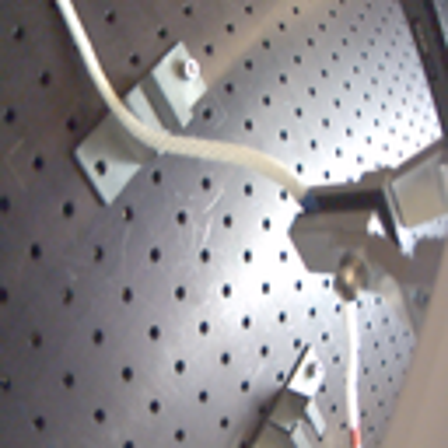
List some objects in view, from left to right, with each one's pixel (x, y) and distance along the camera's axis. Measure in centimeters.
1. metal bracket: [110, 159], 19.1 cm
2. gray metal block: [110, 159], 19.1 cm
3. gray metal block: [173, 96], 18.7 cm
4. metal bracket: [292, 411], 26.1 cm

